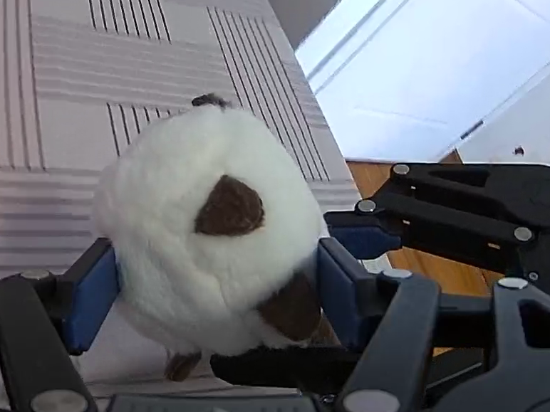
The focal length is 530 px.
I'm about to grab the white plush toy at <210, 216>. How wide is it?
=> It measures about 6.0 centimeters.
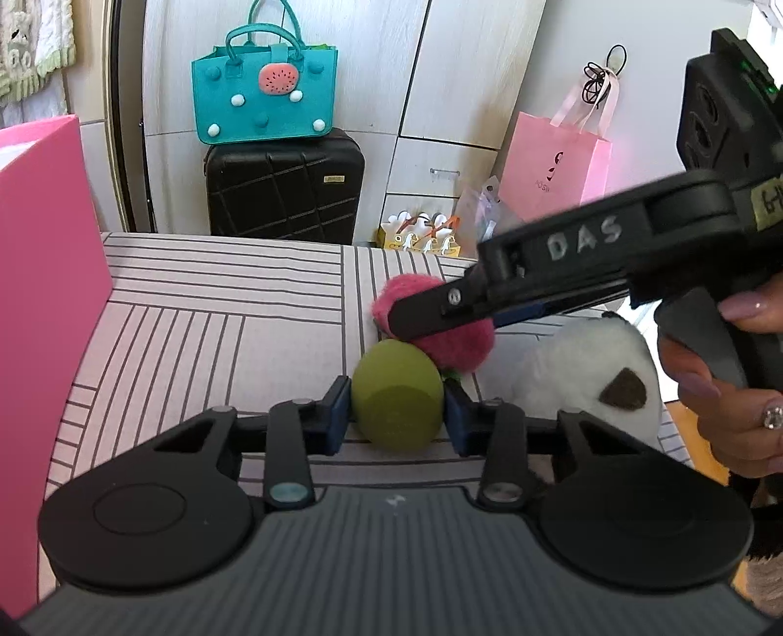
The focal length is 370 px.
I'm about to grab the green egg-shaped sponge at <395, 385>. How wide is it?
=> It measures about 3.4 centimeters.
